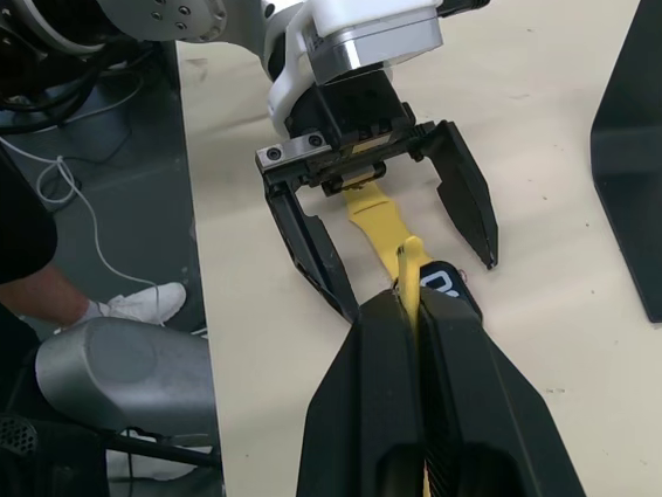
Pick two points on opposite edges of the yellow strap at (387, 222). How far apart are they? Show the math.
True span ≈ 2.2 cm
Edges: (367, 237), (399, 214)
Span in pixels = √((399 - 367)² + (237 - 214)²) = 39 px
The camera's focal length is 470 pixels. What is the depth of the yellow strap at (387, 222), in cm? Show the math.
Distance = focal length × true span / span in pixels = 470 × 2.2 / 39 = 26.5 cm
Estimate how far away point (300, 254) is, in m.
0.21
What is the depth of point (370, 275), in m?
0.23
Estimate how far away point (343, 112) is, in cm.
20.8
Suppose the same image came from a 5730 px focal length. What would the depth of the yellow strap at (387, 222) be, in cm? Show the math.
Distance = focal length × true span / span in pixels = 5730 × 2.2 / 39 = 323.2 cm
